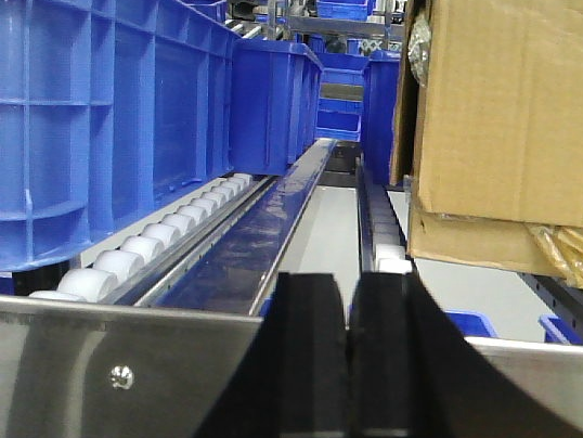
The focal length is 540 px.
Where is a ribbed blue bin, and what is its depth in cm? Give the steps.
Location: (275, 77)
Edges: (272, 173), (278, 41)
Size in the image = √((278 - 272)² + (173 - 41)²) = 132 px
Real size ≈ 16.4 cm
Distance = focal length × real size / size in the image = 540 × 16.4 / 132 = 67.1 cm
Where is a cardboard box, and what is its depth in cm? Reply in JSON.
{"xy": [549, 117], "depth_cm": 33.9}
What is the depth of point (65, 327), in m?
0.19
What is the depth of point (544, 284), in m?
0.36
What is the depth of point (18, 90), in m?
0.25
